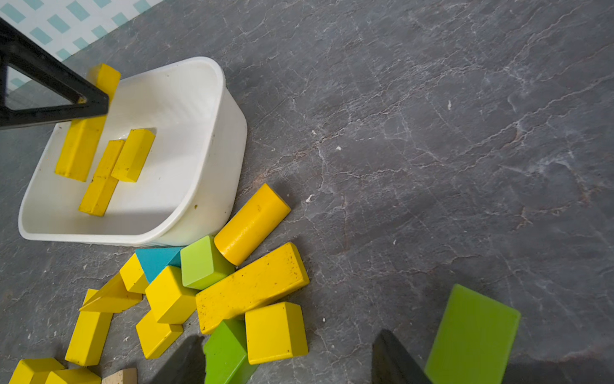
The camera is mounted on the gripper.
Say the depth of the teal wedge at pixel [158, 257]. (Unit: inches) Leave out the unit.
9.1
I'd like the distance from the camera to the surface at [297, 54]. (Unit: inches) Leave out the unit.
12.0
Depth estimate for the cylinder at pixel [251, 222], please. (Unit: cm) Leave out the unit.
21.6
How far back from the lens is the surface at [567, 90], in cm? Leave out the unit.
19.9
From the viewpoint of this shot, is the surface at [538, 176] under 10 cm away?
No
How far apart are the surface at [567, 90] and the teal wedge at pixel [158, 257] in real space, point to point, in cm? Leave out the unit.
31.9
